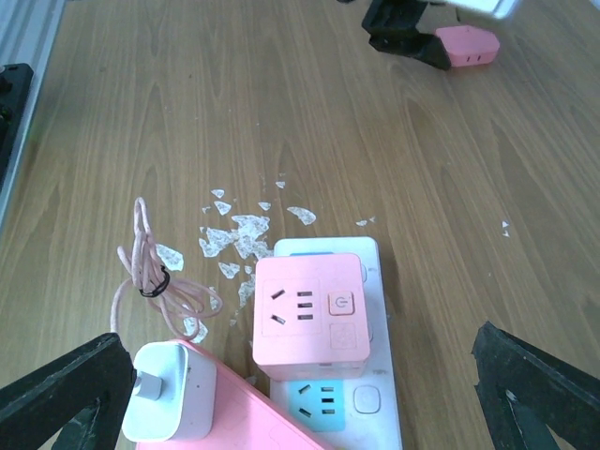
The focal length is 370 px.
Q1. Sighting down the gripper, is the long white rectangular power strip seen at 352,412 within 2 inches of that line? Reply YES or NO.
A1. NO.

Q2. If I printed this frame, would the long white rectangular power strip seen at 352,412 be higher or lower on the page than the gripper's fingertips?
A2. The long white rectangular power strip seen at 352,412 is lower in the frame.

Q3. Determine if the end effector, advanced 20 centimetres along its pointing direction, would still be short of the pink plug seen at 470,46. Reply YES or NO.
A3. YES.

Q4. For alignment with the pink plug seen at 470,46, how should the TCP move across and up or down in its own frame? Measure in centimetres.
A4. The sideways and vertical offset from the gripper's axis to the pink plug seen at 470,46 is 19.1 centimetres to the right and 7.3 centimetres up.

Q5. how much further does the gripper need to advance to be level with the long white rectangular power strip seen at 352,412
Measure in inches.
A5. 3.0 inches from the fingertips.

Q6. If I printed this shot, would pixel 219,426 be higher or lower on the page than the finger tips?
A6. In the shot, pixel 219,426 appears lower than the finger tips.

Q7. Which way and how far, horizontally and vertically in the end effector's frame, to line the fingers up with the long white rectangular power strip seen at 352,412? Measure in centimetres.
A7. The gripper should go 3.1 centimetres to the right and 12.6 centimetres down.

